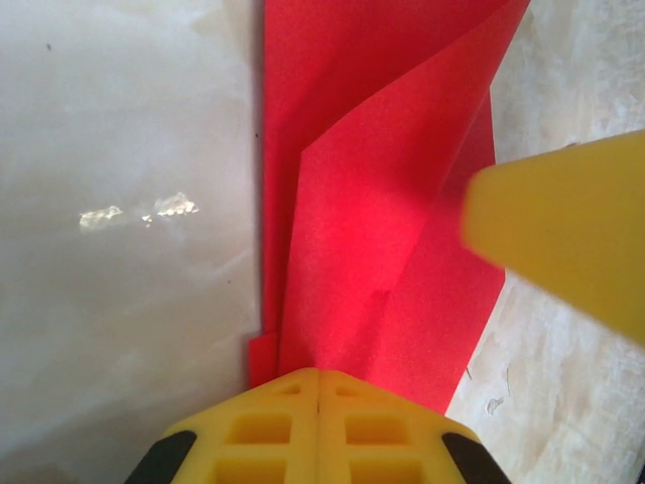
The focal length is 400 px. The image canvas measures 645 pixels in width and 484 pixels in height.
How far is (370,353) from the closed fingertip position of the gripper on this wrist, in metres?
0.017

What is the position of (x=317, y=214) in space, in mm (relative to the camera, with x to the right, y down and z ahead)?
(0, -7, 88)

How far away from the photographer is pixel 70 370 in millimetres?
64

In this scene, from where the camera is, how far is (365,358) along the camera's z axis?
0.102 m

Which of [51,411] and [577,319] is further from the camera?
[577,319]

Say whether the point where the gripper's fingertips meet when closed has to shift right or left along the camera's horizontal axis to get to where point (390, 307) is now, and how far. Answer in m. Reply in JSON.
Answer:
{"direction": "right", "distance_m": 0.019}

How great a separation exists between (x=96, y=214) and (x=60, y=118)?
0.050 ft

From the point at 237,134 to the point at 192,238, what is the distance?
0.023 m

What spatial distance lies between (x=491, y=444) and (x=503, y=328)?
0.048m

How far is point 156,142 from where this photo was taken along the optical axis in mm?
70

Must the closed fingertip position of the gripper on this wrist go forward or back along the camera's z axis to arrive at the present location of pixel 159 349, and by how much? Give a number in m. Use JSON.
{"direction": "back", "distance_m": 0.021}

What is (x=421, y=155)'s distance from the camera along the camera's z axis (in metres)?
0.109

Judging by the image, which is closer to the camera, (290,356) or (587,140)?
(290,356)

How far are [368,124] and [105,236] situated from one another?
62 mm

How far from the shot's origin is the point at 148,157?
0.227ft

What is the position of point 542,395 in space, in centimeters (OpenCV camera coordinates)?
(11.1, 7.4, 19.3)

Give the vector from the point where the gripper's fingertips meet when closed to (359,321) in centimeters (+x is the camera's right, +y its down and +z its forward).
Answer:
(1.0, -1.5, 0.5)

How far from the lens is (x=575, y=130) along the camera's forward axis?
7.77 inches

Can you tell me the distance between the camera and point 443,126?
11.3cm

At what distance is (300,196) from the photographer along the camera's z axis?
0.086 metres

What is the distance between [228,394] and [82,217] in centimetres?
4.5

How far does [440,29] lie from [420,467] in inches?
4.18

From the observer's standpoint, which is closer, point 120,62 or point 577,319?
point 120,62

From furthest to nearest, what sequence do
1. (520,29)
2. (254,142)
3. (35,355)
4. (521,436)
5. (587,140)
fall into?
(587,140) > (521,436) > (520,29) > (254,142) > (35,355)

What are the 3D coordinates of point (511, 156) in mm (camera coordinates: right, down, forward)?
(77, -35, 155)

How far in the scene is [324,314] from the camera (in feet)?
0.299

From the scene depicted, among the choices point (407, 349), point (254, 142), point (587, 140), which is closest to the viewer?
point (254, 142)
